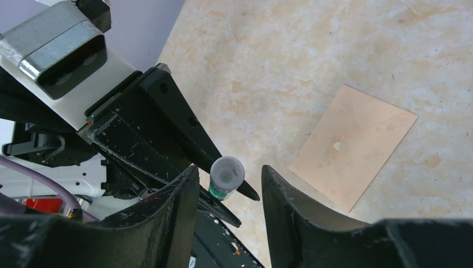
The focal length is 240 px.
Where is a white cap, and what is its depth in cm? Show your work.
Location: (227, 170)
Edges: (210, 173), (244, 173)
Size in pixels = 244 - 210 = 34 px
Physical size ~ 1.9 cm
Depth = focal length * physical size / size in pixels = 240 * 1.9 / 34 = 13.4 cm
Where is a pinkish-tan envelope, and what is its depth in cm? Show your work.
Location: (363, 125)
Edges: (316, 189), (380, 100)
Size in pixels = sqrt((380 - 316)**2 + (189 - 100)**2) = 110 px
Physical size ~ 16.1 cm
Depth = focal length * physical size / size in pixels = 240 * 16.1 / 110 = 35.1 cm
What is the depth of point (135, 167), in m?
0.16
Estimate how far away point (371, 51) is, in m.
0.36
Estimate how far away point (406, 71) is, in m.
0.33
